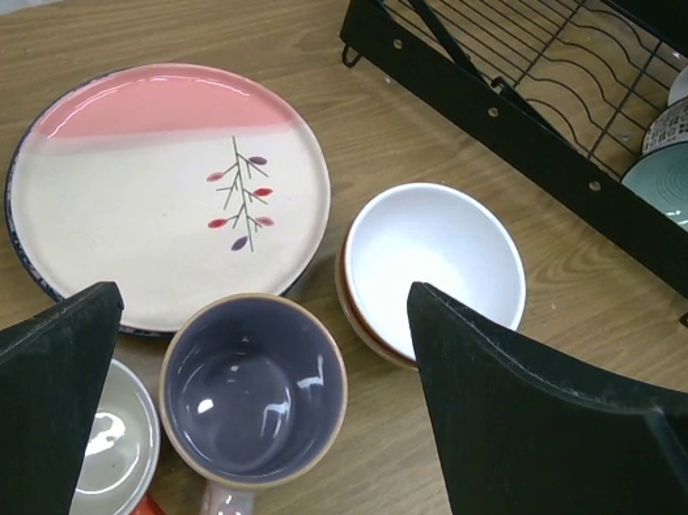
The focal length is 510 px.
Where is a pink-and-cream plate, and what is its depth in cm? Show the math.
Location: (172, 182)
Edge pixels: (16, 249), (315, 139)
Apparent size = √((315 − 16)² + (249 − 139)²) = 319 px
True size ≈ 21.1 cm
Distance = focal length × true size / apparent size = 510 × 21.1 / 319 = 33.7 cm
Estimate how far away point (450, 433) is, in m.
0.114
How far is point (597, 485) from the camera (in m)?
0.061
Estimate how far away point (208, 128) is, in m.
0.375
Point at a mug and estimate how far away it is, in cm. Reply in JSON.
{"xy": [253, 388], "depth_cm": 33.3}
